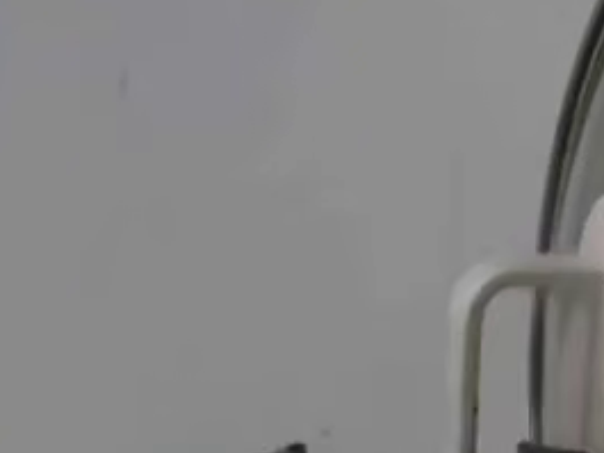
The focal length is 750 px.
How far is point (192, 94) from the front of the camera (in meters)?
0.505

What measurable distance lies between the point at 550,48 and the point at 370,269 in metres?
0.187

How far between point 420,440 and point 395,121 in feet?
0.704

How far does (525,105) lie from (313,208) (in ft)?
0.508

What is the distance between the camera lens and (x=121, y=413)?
1.680 feet

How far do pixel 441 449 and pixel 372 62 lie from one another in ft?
0.861

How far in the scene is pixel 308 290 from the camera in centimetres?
50.0

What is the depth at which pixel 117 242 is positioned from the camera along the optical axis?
20.09 inches

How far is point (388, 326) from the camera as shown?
49.6 centimetres

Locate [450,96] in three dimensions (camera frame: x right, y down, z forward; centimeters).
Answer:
(9.8, -8.4, 49.2)

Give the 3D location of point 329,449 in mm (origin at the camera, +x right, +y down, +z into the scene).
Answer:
(19, 152, 501)

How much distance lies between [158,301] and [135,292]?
0.053 feet

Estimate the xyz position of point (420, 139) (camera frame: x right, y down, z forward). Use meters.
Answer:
(0.079, -0.056, 0.493)

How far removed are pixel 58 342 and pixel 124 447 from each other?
83 mm

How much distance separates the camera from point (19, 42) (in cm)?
51.4

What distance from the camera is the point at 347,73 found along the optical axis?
49.6 centimetres

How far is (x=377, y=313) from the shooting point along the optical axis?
0.497 m

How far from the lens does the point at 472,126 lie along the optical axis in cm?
49.1
